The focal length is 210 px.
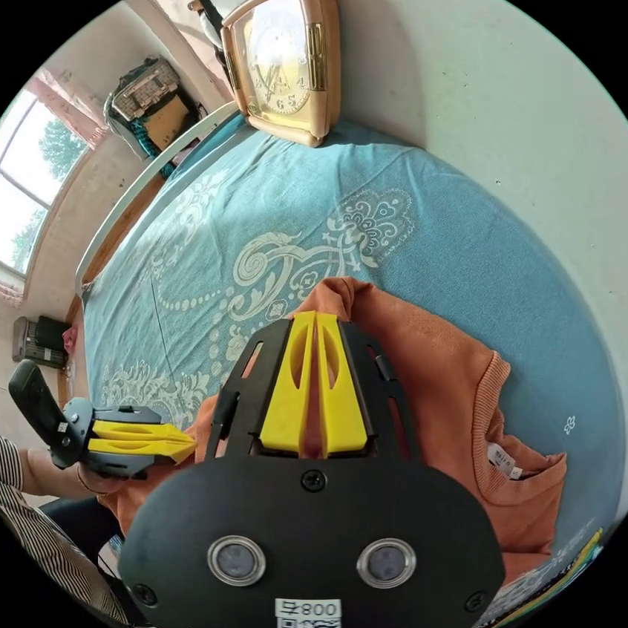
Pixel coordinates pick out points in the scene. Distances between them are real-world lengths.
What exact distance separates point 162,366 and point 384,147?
63.0 centimetres

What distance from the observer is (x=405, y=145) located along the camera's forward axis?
12.45 inches

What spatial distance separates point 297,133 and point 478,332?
54.2cm

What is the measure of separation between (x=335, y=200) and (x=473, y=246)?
230mm

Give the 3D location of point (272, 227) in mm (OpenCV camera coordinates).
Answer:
(-75, -155, 350)

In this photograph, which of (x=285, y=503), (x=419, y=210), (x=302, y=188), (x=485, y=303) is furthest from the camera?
(x=302, y=188)

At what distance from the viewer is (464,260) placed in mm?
237

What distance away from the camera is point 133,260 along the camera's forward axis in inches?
19.46

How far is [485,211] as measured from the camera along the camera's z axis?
24.0cm

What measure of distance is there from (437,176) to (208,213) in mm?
491

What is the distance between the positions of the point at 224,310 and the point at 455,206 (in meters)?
0.416

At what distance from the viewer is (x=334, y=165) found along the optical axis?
347mm

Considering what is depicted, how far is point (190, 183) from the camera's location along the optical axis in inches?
19.95

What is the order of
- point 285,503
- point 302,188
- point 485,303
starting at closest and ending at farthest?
point 285,503, point 485,303, point 302,188

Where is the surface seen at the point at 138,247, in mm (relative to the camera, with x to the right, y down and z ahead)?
(-564, -217, 506)

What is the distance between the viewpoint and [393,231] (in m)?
0.278

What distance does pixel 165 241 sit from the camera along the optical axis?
1.501 ft

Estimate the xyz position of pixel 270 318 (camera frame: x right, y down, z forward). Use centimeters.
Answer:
(-6.4, 0.6, 30.2)

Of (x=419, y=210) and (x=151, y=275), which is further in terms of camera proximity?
(x=151, y=275)

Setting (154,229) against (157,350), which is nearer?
(157,350)

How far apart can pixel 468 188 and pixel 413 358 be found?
310mm

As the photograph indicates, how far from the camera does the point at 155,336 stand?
1.228ft

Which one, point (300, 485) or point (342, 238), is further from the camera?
point (342, 238)
